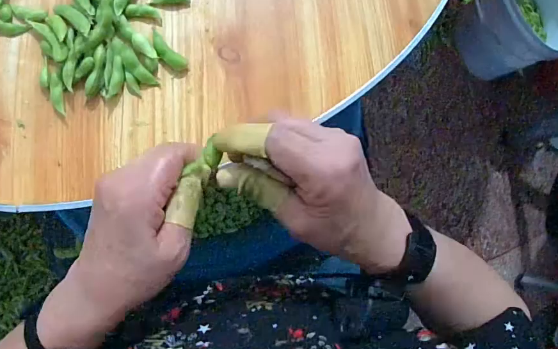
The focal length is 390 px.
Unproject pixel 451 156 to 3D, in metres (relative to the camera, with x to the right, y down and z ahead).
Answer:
(0.567, -0.046, 1.189)

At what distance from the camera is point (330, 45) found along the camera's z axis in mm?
333

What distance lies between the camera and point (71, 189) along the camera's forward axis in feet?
0.956

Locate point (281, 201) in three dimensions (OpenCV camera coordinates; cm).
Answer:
(0.2, 1.7, 24.0)

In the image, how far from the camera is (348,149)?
224 millimetres

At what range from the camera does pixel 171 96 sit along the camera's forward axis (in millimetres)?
310

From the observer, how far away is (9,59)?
0.283 m

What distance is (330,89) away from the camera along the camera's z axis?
13.07 inches

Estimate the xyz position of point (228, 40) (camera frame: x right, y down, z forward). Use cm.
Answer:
(-4.0, -11.3, 31.8)

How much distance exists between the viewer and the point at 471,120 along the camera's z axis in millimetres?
1203

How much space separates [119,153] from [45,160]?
0.221 ft

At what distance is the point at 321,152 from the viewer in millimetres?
219

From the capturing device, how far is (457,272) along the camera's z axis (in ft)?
1.099
